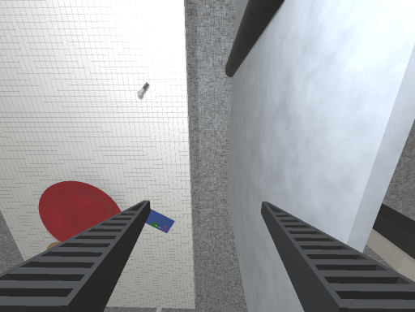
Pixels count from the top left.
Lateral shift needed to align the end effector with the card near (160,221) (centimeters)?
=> 14.0 centimeters left.
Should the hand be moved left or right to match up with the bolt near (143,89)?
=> Left.
